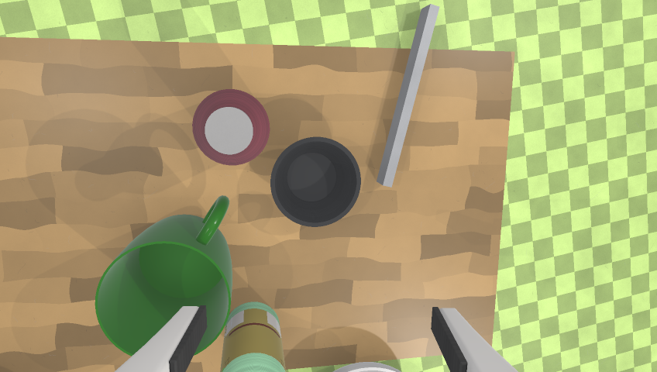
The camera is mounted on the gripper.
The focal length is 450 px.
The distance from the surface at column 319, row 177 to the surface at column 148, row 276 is 0.183 meters.
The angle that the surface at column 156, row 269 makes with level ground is 0 degrees.
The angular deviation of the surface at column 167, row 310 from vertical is 5 degrees.
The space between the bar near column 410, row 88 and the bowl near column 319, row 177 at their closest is 0.028 meters.
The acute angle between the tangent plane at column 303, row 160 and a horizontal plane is 0 degrees.
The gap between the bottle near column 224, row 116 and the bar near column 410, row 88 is 0.116 meters.
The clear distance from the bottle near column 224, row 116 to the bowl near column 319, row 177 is 0.018 meters.
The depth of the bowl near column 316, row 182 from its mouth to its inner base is 0.030 meters.
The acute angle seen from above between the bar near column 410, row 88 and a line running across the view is 76 degrees.
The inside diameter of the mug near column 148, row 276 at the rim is 0.090 meters.
